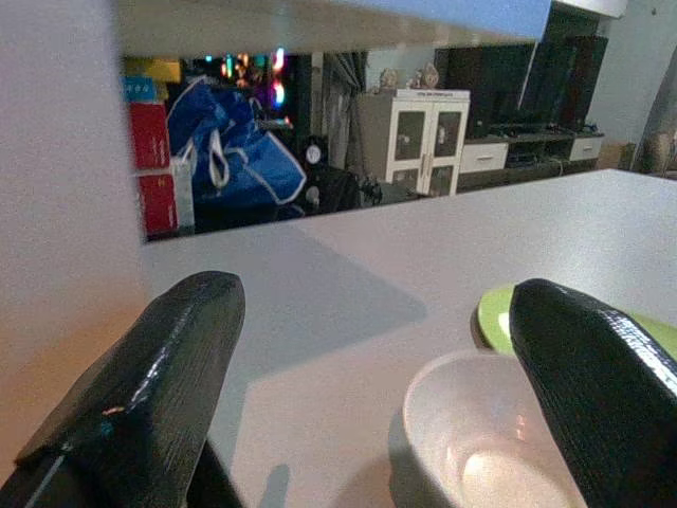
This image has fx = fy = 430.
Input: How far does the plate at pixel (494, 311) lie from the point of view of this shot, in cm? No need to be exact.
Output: 51
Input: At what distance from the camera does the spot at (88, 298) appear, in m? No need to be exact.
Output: 0.13
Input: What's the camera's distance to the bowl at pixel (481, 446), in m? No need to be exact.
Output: 0.32
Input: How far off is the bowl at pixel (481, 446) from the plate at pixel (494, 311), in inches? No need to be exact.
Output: 9
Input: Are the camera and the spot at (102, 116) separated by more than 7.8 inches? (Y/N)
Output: N
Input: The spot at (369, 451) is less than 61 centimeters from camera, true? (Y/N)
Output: Y
